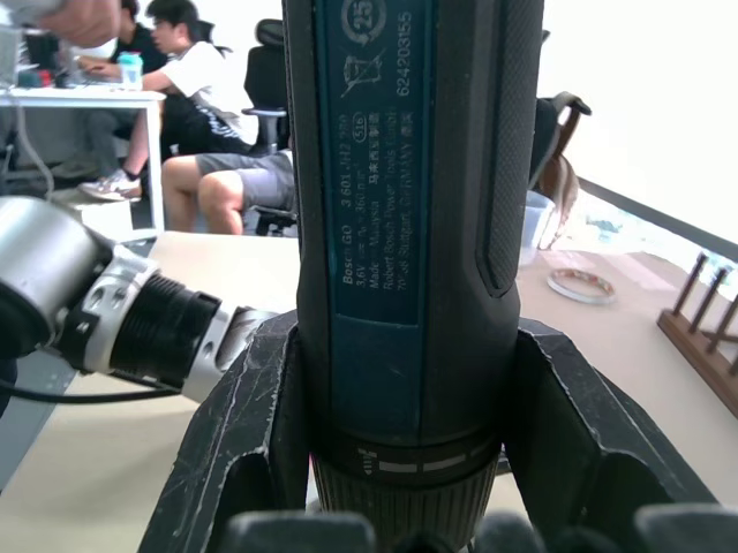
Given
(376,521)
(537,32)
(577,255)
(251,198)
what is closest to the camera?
(537,32)

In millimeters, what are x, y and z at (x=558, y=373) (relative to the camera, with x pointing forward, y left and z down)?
(68, -28, 15)

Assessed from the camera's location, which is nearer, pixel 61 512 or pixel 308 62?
pixel 308 62

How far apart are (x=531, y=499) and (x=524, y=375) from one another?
0.020m

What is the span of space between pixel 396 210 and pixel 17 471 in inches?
12.86

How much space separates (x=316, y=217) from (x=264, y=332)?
27mm

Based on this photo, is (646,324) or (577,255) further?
(577,255)

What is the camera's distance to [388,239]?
63 mm

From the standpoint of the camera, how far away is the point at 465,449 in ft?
0.248

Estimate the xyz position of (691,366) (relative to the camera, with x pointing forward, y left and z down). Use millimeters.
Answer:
(478, -339, 101)

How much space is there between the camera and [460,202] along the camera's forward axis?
6.1 centimetres

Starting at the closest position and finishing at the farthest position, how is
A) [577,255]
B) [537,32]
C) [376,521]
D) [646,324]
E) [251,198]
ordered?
[537,32], [376,521], [646,324], [577,255], [251,198]

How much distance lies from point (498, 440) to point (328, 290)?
43mm

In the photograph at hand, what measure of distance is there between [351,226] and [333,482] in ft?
0.164

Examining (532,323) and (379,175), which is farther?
(532,323)

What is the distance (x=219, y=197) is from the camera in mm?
1498

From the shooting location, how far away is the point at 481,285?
0.214ft

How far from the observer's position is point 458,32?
5.5 centimetres

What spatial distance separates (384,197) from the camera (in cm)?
6.1

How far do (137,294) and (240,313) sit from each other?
56 millimetres

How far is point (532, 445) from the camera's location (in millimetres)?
74

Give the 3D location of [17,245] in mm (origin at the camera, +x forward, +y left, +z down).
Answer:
(221, 174, -13)

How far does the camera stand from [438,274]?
6.3 cm
